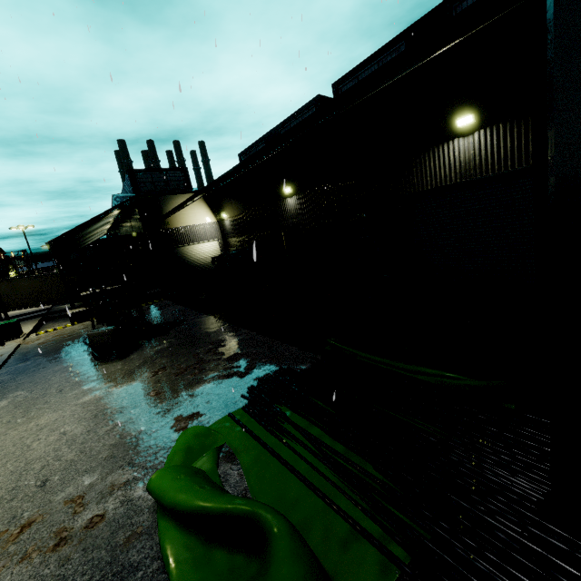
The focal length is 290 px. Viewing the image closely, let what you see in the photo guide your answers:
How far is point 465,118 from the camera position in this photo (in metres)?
8.89

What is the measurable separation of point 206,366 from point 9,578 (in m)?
5.29

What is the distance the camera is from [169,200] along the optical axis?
23312 mm

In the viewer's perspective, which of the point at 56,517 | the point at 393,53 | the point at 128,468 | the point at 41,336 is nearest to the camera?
the point at 56,517

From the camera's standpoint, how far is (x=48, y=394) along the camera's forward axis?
8.70m

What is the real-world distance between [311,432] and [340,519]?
140 cm

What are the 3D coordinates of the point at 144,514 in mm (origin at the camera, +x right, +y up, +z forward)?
(-2005, -3080, 3998)

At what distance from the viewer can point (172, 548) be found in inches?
129

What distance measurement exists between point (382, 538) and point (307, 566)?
3.10 ft

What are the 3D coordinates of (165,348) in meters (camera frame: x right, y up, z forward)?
(-4.69, -2.17, 10.91)

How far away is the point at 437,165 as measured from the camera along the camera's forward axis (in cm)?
1005

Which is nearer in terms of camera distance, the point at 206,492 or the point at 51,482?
the point at 206,492

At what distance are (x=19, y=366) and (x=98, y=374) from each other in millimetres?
5720

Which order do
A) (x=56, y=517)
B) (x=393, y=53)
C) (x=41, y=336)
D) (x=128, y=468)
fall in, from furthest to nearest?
(x=41, y=336)
(x=393, y=53)
(x=128, y=468)
(x=56, y=517)

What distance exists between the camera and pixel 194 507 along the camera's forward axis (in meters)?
3.40

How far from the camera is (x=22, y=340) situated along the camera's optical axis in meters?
16.8

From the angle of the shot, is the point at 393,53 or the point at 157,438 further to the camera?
the point at 393,53

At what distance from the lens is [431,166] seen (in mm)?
10195

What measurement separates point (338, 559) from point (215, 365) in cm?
615

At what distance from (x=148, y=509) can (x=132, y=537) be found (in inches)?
14.8

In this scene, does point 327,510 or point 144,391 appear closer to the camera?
point 327,510

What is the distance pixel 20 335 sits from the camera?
1767 centimetres

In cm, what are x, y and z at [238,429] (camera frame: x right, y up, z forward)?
(-96, -255, 532)
